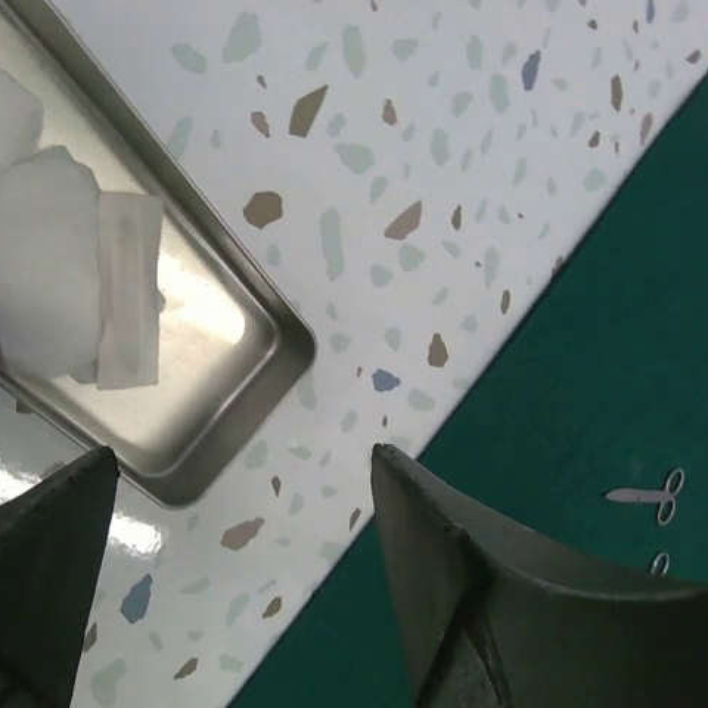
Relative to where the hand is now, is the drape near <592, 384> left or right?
right
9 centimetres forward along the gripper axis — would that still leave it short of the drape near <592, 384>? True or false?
true
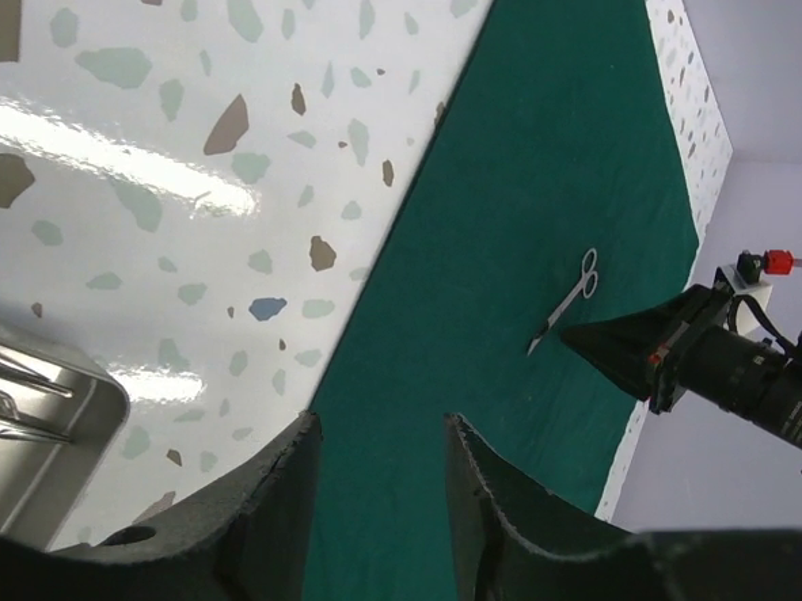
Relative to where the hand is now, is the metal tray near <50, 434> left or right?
left
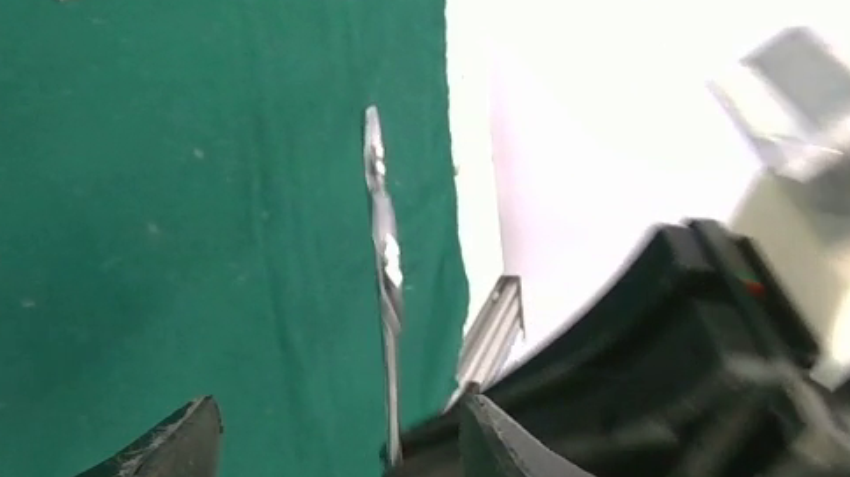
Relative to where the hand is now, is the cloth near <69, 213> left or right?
left
